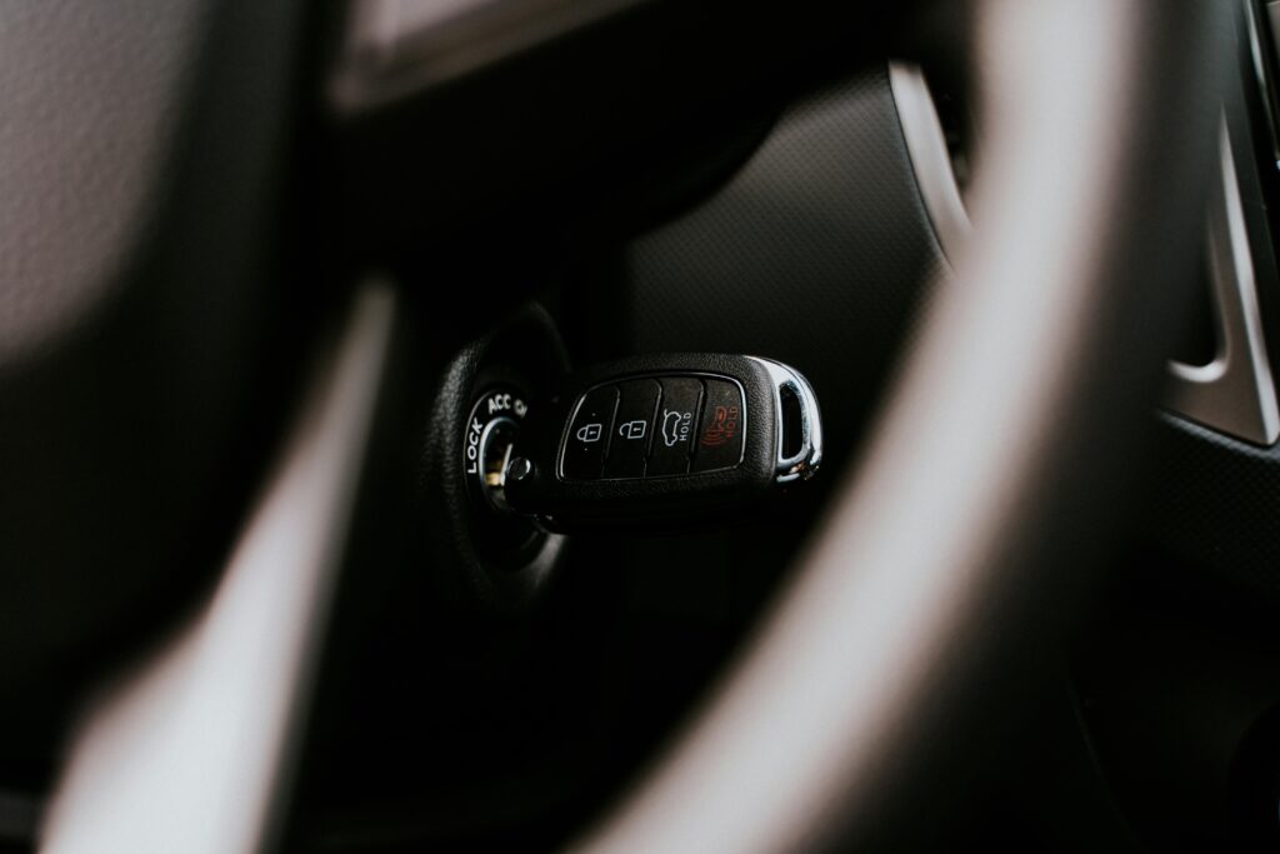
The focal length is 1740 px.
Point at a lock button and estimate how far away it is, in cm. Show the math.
Pixel: (590, 434)
Endpoints: (575, 479), (605, 385)
Size in pixels = √((605 - 575)² + (479 - 385)²) = 99 px
Physical size ≈ 2.2 cm
Distance = focal length × physical size / size in pixels = 1740 × 2.2 / 99 = 38.7 cm
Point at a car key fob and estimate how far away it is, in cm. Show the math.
Pixel: (663, 440)
Endpoints: (508, 472), (816, 410)
Size in pixels = √((816 - 508)² + (472 - 410)²) = 314 px
Physical size ≈ 6.9 cm
Distance = focal length × physical size / size in pixels = 1740 × 6.9 / 314 = 38.2 cm
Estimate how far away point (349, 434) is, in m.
0.34
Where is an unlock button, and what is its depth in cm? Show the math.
Pixel: (633, 429)
Endpoints: (621, 477), (644, 379)
Size in pixels = √((644 - 621)² + (477 - 379)²) = 101 px
Physical size ≈ 2.2 cm
Distance = focal length × physical size / size in pixels = 1740 × 2.2 / 101 = 37.9 cm
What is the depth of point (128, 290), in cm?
33.0
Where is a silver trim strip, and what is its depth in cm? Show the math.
Pixel: (929, 158)
Endpoints: (901, 63), (955, 263)
Size in pixels = √((955 - 901)² + (263 - 63)²) = 207 px
Physical size ≈ 6.1 cm
Distance = focal length × physical size / size in pixels = 1740 × 6.1 / 207 = 51.3 cm
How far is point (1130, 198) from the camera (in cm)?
29.2
